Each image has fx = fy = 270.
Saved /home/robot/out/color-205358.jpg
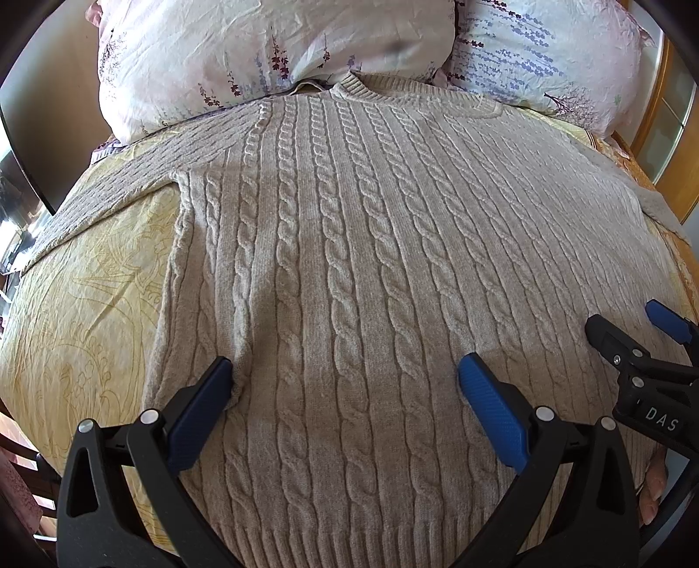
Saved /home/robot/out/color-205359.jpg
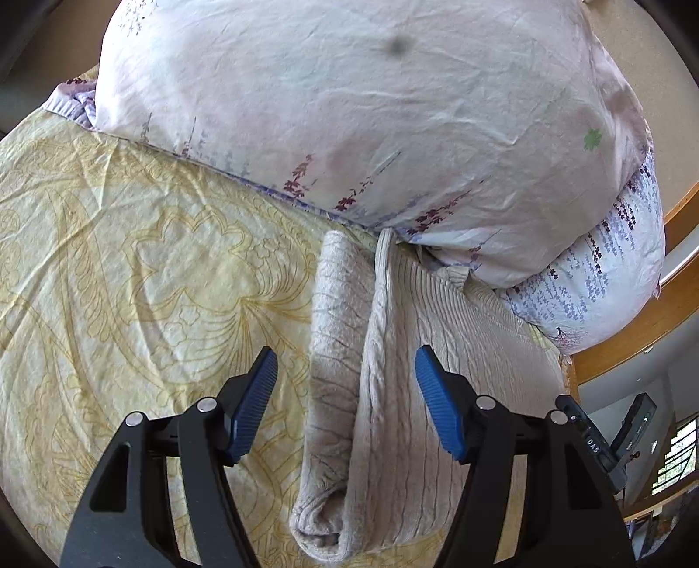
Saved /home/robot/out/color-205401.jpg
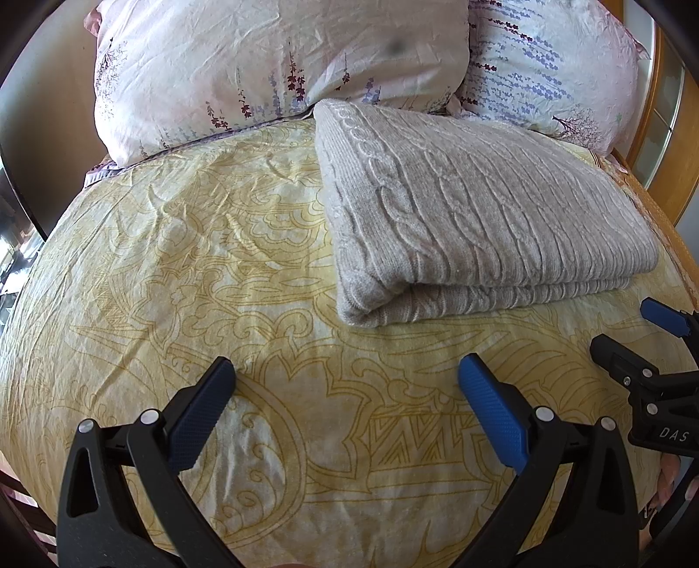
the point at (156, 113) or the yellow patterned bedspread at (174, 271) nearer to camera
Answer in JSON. {"estimate": "yellow patterned bedspread at (174, 271)"}
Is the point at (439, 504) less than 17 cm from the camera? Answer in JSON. {"estimate": true}
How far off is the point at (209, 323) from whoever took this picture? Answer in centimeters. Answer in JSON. {"estimate_cm": 12.3}
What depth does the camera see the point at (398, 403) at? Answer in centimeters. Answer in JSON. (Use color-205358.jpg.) {"estimate_cm": 10.1}
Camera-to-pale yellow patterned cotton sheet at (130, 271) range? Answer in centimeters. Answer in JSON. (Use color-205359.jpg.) {"estimate_cm": 10.5}
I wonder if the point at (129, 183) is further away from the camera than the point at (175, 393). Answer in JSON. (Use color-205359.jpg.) {"estimate": true}
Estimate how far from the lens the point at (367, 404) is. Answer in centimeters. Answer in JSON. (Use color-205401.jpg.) {"estimate_cm": 10.0}
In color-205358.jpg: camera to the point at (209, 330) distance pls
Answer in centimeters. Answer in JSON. {"estimate_cm": 12.1}
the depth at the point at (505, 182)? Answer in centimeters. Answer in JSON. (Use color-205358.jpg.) {"estimate_cm": 17.8}
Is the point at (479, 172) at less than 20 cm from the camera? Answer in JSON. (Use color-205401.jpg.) {"estimate": true}
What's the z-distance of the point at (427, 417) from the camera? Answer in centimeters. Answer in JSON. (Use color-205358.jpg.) {"estimate_cm": 9.8}
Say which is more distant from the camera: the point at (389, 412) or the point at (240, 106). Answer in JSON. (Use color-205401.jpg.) {"estimate": "point at (240, 106)"}
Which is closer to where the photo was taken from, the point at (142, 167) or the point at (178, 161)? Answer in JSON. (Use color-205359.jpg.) {"estimate": "point at (142, 167)"}
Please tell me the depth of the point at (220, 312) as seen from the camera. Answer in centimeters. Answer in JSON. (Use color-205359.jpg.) {"estimate_cm": 12.7}
